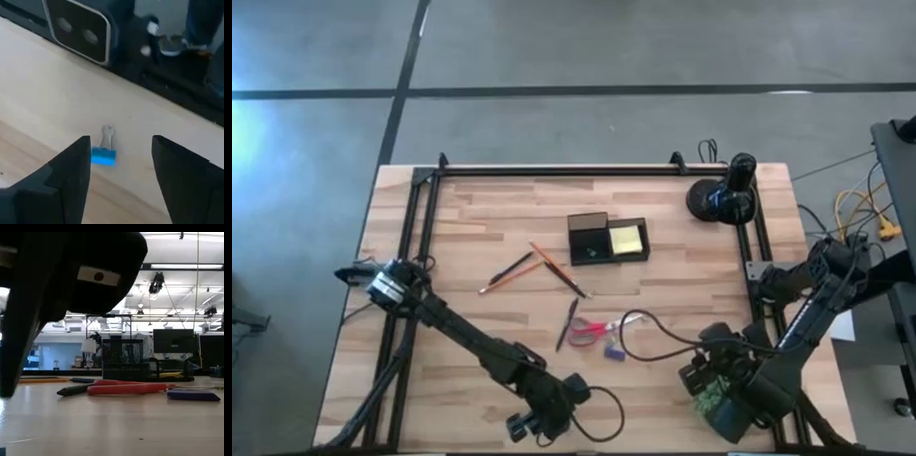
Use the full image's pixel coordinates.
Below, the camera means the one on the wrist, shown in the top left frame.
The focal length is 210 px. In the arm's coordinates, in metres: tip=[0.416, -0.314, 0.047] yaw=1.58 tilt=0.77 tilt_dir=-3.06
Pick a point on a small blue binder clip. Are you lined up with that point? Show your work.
Small blue binder clip: at (103, 154)
Going straight down, the gripper lands at: (121, 154)
Error right in the image ≈ -0.011 m
Error up in the image ≈ 0.000 m
Image right, in the arm's axes = (cos(yaw), sin(yaw)) = (cos(1.58), sin(1.58)) = (-0.009, 1.000)
Image up, in the arm's axes = (-sin(yaw), cos(yaw)) = (-1.000, -0.009)
Move = error right × image right + error up × image up = -0.011 × (-0.009, 1.000) + 0.000 × (-1.000, -0.009) = (0.000, -0.011) m
Target = tip + move = (0.416, -0.314) + (0.000, -0.011) = (0.416, -0.325) m
Length of the move = √(0.000² + (-0.011)²) = 0.011 m
Lined up (within 0.02 m)? 0.011 < 0.02, so yes
